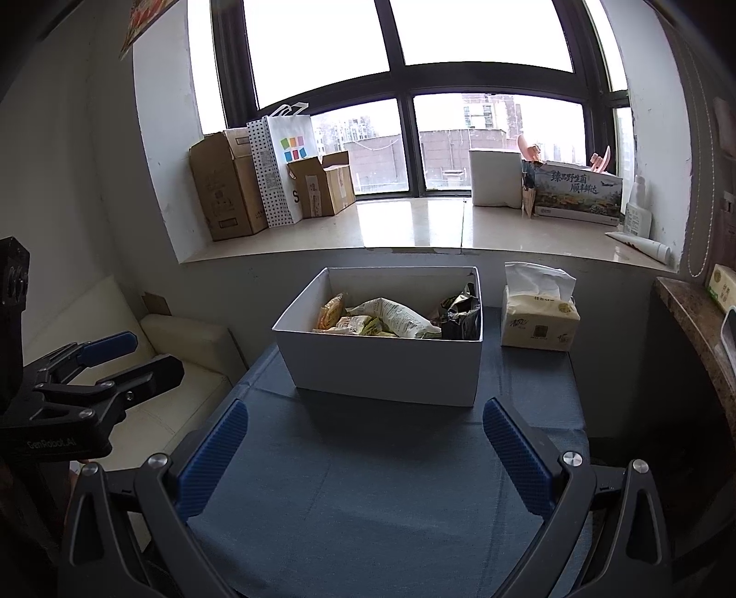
distance between the tissue pack at pixel (x=538, y=322) and the spot at pixel (x=468, y=264) (mm): 187
deeper object, the spot at pixel (x=600, y=325) vs the tissue pack at pixel (x=538, y=322): spot at pixel (x=600, y=325)
the spot at pixel (x=228, y=454) distance from lens (mm): 90
the spot at pixel (x=468, y=264) vs the spot at pixel (x=214, y=358) farther: spot at pixel (x=214, y=358)
depth of the spot at pixel (x=590, y=382) (mm): 548
range to the spot at pixel (x=512, y=522) (mm): 216
the spot at pixel (x=199, y=388) depth value (mm): 875
